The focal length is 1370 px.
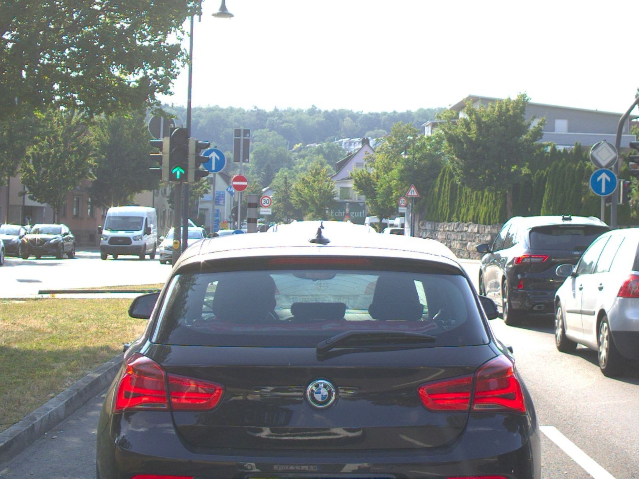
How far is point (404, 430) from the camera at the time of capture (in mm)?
4831

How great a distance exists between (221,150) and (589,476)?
2509 centimetres

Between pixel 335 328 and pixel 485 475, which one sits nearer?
pixel 485 475

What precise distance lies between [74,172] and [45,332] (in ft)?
200

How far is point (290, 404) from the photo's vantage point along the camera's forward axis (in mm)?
4905

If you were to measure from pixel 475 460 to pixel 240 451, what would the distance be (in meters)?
0.83

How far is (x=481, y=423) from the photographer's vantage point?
192 inches

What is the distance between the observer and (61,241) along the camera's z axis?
6215 cm

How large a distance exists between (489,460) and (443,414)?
23cm

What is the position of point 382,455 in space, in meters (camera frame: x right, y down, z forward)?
(0.22, 0.76, 4.86)

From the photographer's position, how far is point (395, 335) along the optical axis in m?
5.40

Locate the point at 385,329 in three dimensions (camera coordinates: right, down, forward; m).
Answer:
(0.26, 0.35, 5.37)

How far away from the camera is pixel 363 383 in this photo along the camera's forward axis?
4859mm

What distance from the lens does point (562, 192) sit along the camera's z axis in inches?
2354

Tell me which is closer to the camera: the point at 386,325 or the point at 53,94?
the point at 386,325

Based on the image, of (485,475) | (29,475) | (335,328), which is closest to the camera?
(485,475)

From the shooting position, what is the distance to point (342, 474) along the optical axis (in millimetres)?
4798

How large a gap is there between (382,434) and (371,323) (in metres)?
0.42

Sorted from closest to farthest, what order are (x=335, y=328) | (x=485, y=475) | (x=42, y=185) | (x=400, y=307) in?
(x=485, y=475) < (x=335, y=328) < (x=400, y=307) < (x=42, y=185)

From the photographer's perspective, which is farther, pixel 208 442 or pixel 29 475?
pixel 29 475

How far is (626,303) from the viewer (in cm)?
1300

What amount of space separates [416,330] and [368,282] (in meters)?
0.47

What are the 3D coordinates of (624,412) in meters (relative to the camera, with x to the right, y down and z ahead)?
(2.46, 1.38, 11.02)
